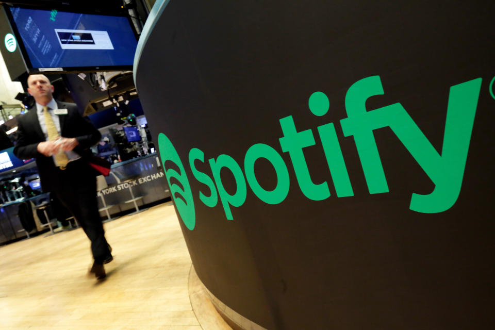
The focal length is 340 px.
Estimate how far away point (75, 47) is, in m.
3.34
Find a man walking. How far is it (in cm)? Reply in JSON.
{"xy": [65, 161], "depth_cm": 275.6}
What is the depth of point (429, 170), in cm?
95.7
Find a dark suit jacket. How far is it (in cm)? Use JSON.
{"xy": [37, 136], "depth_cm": 279.1}
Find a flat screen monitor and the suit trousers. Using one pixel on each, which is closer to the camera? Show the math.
Flat screen monitor: at (73, 40), depth: about 334.4 cm
Suit trousers: at (83, 203), depth: about 279.3 cm
Depths: 279.3 < 334.4
Answer: suit trousers
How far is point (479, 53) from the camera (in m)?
0.88
